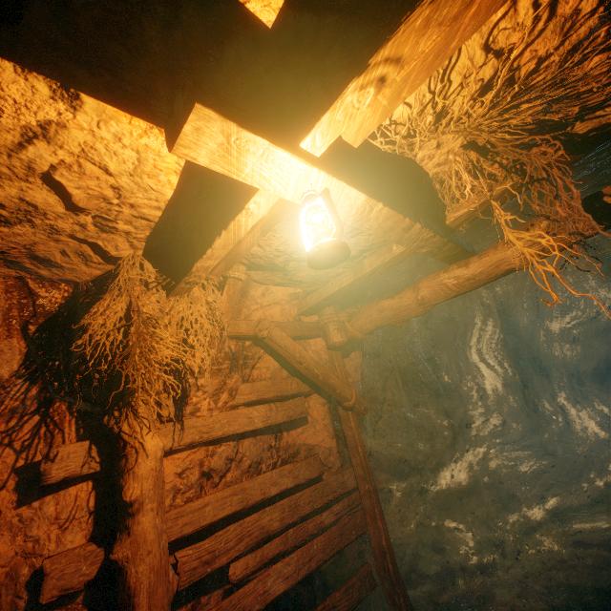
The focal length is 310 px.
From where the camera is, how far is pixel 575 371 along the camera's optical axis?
13.1m

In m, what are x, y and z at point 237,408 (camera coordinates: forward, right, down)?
(3.43, -0.77, 1.15)

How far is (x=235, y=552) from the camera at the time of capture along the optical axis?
2791mm

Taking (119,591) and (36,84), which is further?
(119,591)

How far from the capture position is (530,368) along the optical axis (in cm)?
1359

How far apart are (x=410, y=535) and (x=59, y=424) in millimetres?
5356

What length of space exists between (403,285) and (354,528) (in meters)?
3.76

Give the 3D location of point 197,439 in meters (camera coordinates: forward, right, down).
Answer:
(2.96, -1.05, 1.30)

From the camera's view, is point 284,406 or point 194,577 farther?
point 284,406

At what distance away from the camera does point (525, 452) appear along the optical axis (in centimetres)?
1008

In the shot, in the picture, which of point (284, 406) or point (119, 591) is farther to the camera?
point (284, 406)

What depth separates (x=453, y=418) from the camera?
22.6 feet

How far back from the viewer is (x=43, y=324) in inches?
105

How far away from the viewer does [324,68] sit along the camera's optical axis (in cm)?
147

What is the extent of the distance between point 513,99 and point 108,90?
7.98 ft

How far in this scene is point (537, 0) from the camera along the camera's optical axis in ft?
5.34

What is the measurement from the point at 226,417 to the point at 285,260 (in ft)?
5.95

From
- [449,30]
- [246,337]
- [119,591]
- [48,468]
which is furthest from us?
[246,337]

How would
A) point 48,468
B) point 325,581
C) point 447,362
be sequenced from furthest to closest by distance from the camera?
point 447,362, point 325,581, point 48,468

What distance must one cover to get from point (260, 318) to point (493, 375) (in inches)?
361

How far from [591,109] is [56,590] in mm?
5178

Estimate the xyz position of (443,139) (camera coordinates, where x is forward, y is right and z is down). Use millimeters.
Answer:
(2285, 1032, -1239)

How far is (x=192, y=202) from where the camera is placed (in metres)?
2.32
